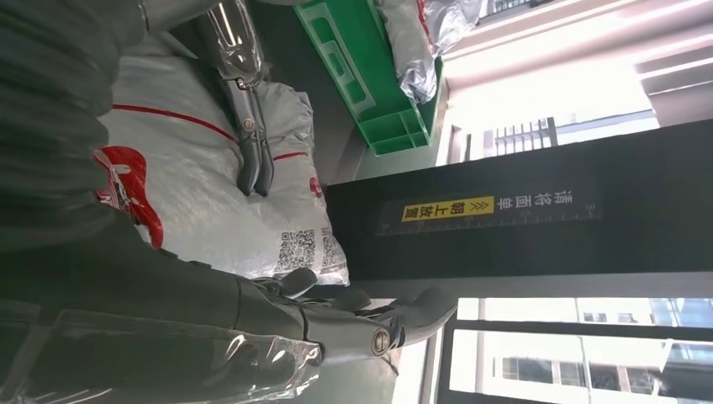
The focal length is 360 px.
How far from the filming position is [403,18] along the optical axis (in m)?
0.44

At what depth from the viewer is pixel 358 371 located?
0.51m
